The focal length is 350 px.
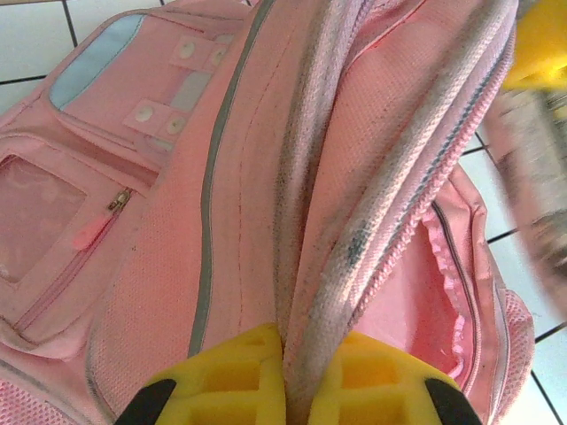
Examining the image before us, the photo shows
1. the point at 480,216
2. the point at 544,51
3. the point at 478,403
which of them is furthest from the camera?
the point at 480,216

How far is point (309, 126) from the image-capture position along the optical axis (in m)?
0.084

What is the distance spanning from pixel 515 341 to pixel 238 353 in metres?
0.262

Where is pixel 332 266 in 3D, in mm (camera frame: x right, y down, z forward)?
(10, 10, 67)

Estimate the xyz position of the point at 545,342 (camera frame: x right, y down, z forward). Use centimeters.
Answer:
(25.0, 12.1, 32.9)

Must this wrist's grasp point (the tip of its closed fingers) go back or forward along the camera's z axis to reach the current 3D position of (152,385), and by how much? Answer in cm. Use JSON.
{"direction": "back", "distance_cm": 3.2}

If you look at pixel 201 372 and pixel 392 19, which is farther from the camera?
pixel 392 19

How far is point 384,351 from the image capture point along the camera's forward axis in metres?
0.074

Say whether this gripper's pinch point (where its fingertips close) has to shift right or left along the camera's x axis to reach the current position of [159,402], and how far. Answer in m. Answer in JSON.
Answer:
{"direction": "left", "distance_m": 0.021}

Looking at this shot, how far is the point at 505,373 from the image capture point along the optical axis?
24.1 cm

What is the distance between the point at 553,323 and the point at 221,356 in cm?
39.2

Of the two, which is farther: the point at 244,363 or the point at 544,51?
the point at 544,51

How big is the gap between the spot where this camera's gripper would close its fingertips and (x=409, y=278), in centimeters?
20.9

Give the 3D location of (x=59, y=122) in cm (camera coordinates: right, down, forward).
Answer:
(-16.2, -6.7, 25.3)

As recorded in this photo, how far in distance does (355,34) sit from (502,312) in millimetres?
258

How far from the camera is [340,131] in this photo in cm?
7.9

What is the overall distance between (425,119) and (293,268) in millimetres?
42

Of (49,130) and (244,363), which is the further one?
(49,130)

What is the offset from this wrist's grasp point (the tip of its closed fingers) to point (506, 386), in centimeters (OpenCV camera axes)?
(15.5, 8.6, 14.8)

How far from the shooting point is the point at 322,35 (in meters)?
0.086

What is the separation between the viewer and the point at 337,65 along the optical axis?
0.085 meters

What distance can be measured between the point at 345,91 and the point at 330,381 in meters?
0.063

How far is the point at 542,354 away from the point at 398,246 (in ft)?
1.182

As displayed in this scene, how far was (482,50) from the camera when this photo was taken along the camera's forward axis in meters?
0.074

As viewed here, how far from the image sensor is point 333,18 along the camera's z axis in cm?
8.6

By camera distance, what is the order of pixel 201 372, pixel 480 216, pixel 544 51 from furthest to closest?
pixel 480 216
pixel 544 51
pixel 201 372

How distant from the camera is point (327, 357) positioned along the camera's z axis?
6.5 centimetres
